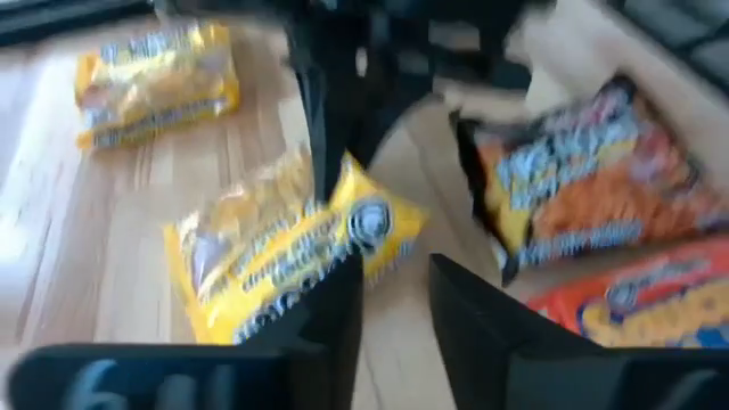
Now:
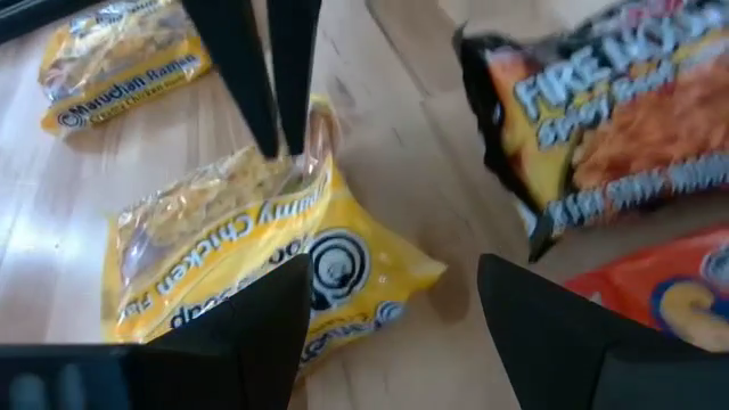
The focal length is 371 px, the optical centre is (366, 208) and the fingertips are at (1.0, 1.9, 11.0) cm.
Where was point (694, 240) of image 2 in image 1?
[602, 278]
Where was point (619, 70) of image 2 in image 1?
[562, 159]
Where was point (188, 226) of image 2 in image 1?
[247, 224]
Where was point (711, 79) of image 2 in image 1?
[617, 173]
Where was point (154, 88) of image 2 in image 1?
[185, 119]
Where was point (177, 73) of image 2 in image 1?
[207, 108]
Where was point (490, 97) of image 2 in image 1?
[476, 166]
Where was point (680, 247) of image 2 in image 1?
[594, 282]
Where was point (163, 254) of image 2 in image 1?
[229, 248]
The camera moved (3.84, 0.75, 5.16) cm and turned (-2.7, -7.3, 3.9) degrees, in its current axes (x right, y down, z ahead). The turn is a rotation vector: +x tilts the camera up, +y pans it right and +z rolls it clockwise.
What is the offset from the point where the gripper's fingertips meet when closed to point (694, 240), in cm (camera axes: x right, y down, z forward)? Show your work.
Match in image 1: (602, 278)
Lens distortion: small
With the camera's turn undone = (602, 278) rotated by (2.7, 7.3, -3.9) degrees = (677, 247)
Shift in x = 677 - 694 = -17 px
Pixels from centre = 677 - 366 = 311 px
Depth = (focal length * move right - pixels from centre * move ahead) / shift = (371 * 3.84 - 311 * 5.16) / (-17) = (1424.64 - 1604.76) / (-17) = -180.12 / (-17) = 10.6 cm
Right of the camera: about 9.5 cm
Down from the camera: about 1.0 cm
Offset = (right, down, depth) - fingertips = (9.5, 1.0, 10.6) - (1.0, 1.9, 11.0) = (8.5, -0.9, -0.4) cm
Between the fingers? no
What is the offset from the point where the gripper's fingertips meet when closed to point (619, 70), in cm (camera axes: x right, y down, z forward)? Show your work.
Match in image 1: (562, 159)
Lens distortion: small
With the camera's turn undone = (562, 159) rotated by (2.7, 7.3, -3.9) degrees = (624, 120)
Shift in y = 120 - 70 = 50 px
Pixels from centre = 120 - 208 = -88 px
Depth = (focal length * move down - pixels from centre * move ahead) / shift = (371 * 0.75 - (-88) * 5.16) / 50 = (278.25 - (-454.08)) / 50 = 732.33 / 50 = 14.6 cm
Right of the camera: about 10.1 cm
Down from the camera: about -5.5 cm
Offset = (right, down, depth) - fingertips = (10.1, -5.5, 14.6) - (1.0, 1.9, 11.0) = (9.1, -7.4, 3.6) cm
Between the fingers? no
